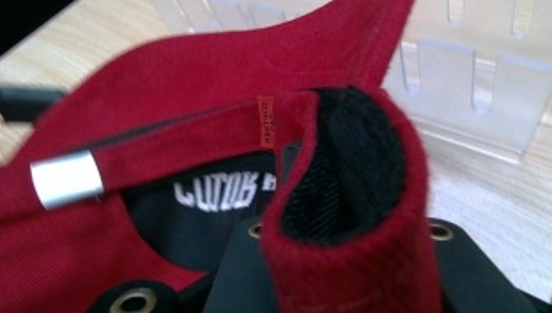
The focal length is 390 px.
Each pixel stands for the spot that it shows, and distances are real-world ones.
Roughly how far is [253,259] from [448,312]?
1.34 inches

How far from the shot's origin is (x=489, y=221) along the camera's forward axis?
197 millimetres

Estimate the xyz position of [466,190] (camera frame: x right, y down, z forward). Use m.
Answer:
(0.107, 0.019, 0.209)

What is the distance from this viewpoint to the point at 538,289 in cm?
17.4

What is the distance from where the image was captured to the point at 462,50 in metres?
0.180

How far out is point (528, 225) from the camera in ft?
0.623

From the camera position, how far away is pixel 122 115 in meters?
0.186

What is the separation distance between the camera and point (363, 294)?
4.5 cm

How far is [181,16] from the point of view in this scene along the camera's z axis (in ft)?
1.002

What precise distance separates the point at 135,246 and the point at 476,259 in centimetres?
15.6

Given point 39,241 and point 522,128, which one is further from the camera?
point 522,128

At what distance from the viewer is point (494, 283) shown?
0.060 meters

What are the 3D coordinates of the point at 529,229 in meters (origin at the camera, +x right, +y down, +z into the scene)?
(0.130, 0.037, 0.189)

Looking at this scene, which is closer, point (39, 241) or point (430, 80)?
point (39, 241)

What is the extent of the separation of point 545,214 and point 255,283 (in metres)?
0.191

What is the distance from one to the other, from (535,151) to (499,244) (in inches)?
2.46

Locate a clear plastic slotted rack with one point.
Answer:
(489, 69)

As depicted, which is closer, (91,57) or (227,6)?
(227,6)
